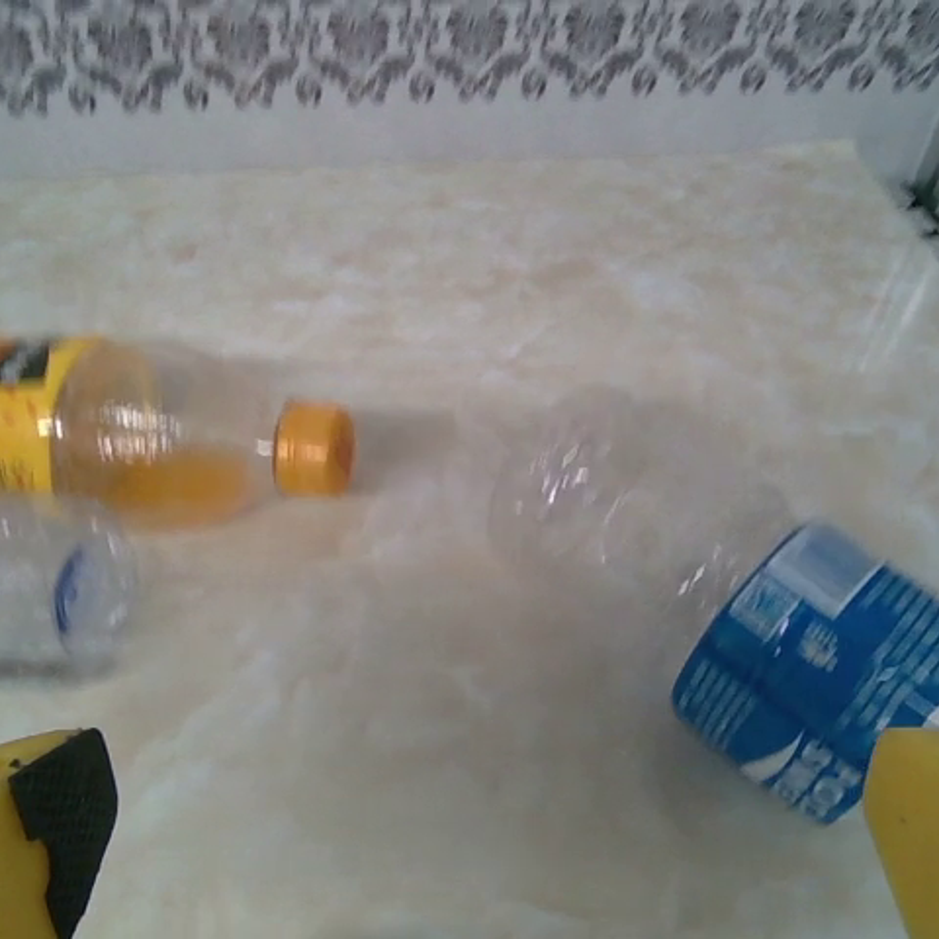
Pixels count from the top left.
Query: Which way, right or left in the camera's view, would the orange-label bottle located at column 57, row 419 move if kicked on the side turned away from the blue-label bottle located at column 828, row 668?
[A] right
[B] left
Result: [A] right
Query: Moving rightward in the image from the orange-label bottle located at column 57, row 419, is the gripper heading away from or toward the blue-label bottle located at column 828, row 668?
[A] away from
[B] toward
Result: [B] toward
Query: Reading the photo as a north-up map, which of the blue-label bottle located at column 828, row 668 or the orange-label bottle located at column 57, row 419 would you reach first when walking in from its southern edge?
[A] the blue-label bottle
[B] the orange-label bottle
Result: [A] the blue-label bottle
